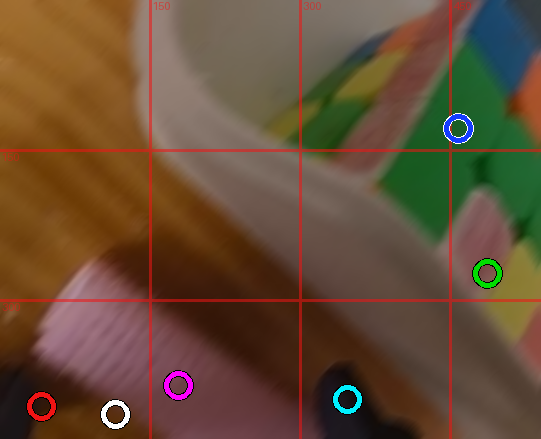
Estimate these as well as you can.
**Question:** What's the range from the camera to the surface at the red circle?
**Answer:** About 11.2 cm.

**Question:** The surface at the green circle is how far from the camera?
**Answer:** About 9.1 cm.

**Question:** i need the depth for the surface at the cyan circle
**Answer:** About 9.9 cm.

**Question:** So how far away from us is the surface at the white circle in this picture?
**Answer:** About 12.0 cm.

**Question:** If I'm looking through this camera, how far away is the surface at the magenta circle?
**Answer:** About 10.2 cm.

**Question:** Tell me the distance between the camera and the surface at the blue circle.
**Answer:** About 8.6 cm.

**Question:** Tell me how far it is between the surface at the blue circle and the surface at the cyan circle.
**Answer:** About 5.7 cm.

